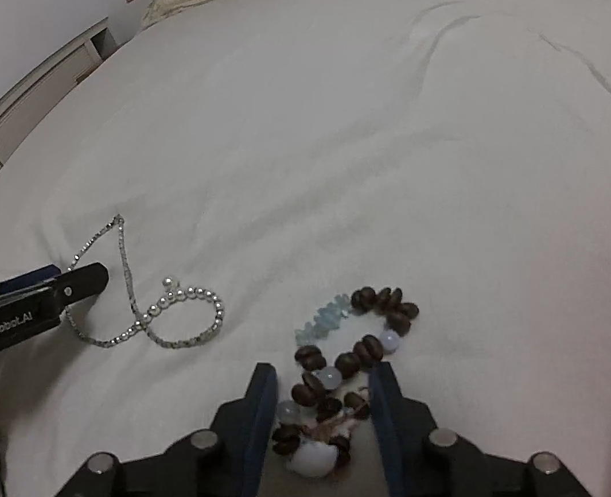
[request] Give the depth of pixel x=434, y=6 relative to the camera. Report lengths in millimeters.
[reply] 368 mm
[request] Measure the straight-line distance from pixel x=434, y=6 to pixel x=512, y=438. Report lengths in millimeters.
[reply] 490 mm
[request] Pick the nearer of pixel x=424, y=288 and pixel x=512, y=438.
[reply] Pixel x=512, y=438
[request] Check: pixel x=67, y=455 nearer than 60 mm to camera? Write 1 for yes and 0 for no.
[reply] 0
